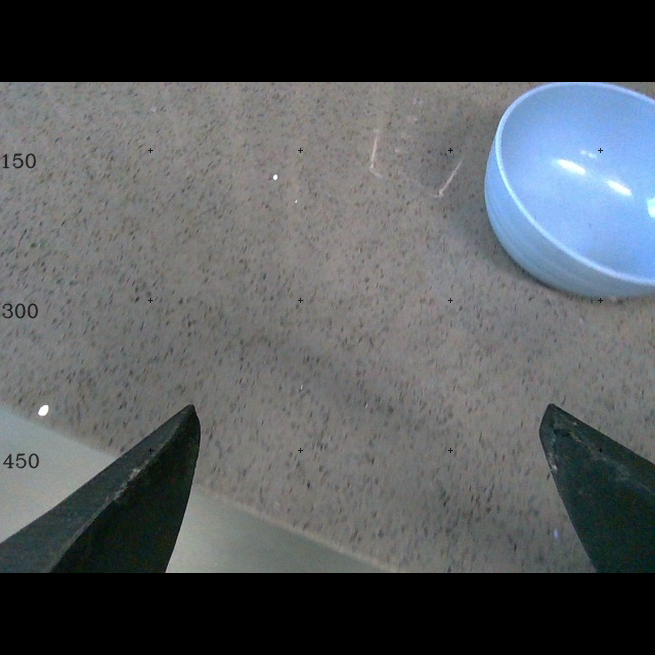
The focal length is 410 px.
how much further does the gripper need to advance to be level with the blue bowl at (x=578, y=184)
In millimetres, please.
210 mm

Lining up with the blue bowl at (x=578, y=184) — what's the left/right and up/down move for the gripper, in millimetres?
Right by 162 mm, up by 20 mm

